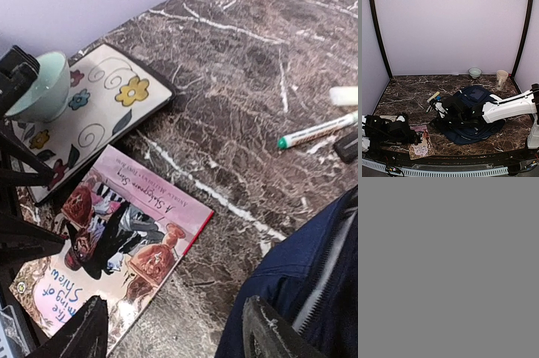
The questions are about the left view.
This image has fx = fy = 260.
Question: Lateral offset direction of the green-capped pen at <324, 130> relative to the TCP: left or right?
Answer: right

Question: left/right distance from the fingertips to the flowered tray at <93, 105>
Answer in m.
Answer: Probably 0.110 m to the left.

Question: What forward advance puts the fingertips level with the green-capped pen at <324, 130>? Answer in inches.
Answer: About 6.3 in, forward only.

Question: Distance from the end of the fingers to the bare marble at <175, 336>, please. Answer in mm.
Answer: It measures 121 mm.

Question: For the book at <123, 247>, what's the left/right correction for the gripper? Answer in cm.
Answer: Estimate: 4.7 cm to the left.

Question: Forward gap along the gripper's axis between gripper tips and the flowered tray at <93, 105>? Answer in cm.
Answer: 27.0 cm along the approach axis.

